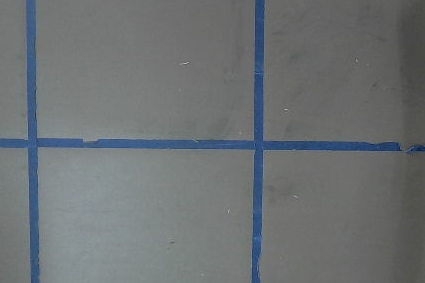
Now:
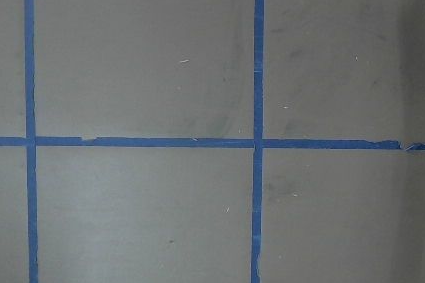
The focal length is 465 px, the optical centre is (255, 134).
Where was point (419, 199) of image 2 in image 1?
[419, 200]
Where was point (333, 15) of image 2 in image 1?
[333, 17]
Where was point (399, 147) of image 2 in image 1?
[399, 149]
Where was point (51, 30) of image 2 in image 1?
[53, 32]
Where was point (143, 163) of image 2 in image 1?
[144, 165]
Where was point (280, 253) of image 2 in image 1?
[281, 254]
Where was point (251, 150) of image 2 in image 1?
[252, 152]
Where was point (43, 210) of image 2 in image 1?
[44, 211]
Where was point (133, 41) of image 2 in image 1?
[134, 43]
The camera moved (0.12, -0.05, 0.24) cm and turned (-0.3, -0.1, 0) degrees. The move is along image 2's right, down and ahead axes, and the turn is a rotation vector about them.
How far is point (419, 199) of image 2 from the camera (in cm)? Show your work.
Same point in image 1: (419, 200)
Lens distortion: small
With the camera's turn undone = (419, 200) rotated by (0.3, 0.1, 0) degrees = (420, 198)
Shift in x = 420 - 419 = 1 px, too small to triangulate
Estimated depth ≈ 50.4 cm
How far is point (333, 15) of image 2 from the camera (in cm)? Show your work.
Same point in image 1: (333, 17)
Lens distortion: small
With the camera's turn undone = (333, 17) rotated by (0.3, 0.1, 0) degrees = (334, 14)
Shift in x = 334 - 333 = 1 px, too small to triangulate
Estimated depth ≈ 48.8 cm
